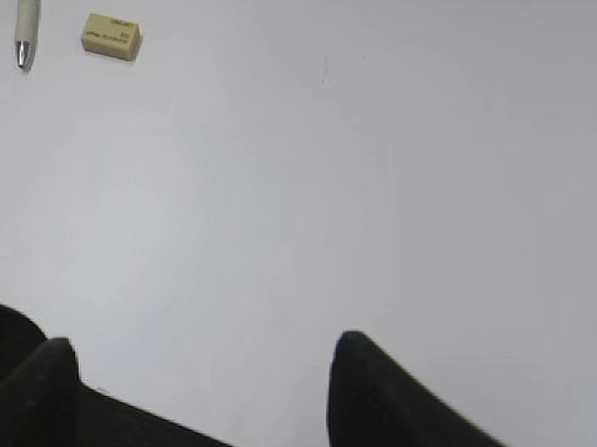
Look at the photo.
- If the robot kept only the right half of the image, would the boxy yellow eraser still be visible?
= no
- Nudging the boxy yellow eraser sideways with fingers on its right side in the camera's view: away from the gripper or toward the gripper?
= away from the gripper
